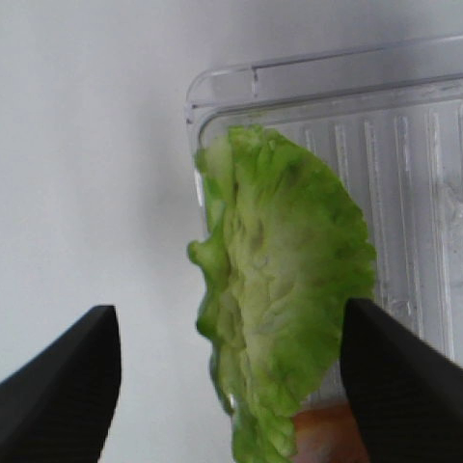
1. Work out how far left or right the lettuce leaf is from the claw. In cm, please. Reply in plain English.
To line the gripper up with the lettuce leaf, it needs to move 2.2 cm to the right.
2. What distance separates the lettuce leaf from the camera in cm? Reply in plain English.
Relative to the camera, the lettuce leaf sits at a depth of 17.7 cm.
